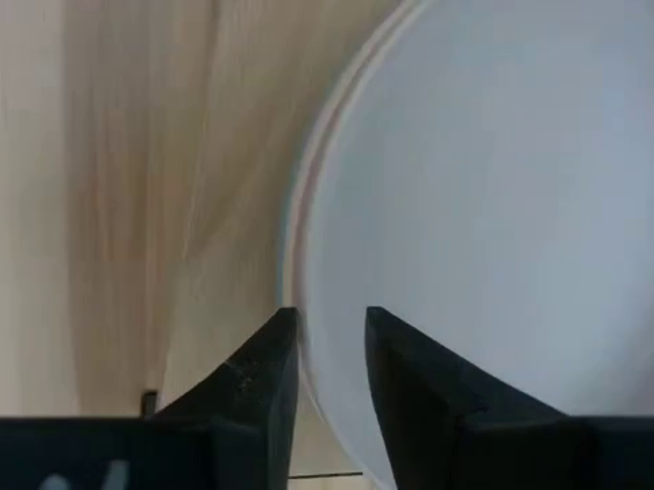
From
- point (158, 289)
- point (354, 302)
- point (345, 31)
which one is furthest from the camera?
point (158, 289)

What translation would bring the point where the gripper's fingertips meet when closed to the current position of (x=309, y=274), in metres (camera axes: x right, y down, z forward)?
(-0.008, -0.010, 0.032)

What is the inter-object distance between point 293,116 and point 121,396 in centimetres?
13.8

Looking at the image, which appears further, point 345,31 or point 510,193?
point 510,193

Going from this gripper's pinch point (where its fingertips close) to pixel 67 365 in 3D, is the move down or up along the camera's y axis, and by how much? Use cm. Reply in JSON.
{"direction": "down", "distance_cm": 2.9}

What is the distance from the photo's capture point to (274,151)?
0.13m

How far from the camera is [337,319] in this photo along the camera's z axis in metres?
0.15

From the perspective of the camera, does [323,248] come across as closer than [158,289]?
Yes

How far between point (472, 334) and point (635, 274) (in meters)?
0.07

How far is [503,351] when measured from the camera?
180 millimetres

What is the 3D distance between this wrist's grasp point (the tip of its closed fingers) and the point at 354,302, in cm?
4.4

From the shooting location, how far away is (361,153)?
14.2cm

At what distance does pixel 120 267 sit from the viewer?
16.7 cm

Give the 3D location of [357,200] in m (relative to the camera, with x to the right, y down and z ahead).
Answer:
(0.010, -0.015, 0.147)

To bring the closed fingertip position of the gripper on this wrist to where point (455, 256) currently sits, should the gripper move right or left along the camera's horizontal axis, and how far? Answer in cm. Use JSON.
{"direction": "right", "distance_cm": 4.4}

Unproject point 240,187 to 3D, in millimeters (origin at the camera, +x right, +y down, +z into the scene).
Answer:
(-26, -17, 131)

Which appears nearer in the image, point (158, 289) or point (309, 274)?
point (309, 274)

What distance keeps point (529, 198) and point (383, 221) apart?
6.2 centimetres

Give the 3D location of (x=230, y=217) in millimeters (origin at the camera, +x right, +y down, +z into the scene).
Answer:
(-29, -8, 132)

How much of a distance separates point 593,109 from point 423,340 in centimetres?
13.3

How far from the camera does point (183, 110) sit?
6.40 inches

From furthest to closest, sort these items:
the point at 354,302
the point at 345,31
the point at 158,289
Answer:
1. the point at 158,289
2. the point at 354,302
3. the point at 345,31

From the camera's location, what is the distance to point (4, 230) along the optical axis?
149 millimetres

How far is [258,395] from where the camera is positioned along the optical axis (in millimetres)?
63

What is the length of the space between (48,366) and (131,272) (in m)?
0.05

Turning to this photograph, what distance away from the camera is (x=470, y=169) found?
0.532ft

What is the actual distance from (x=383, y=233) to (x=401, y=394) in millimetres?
79
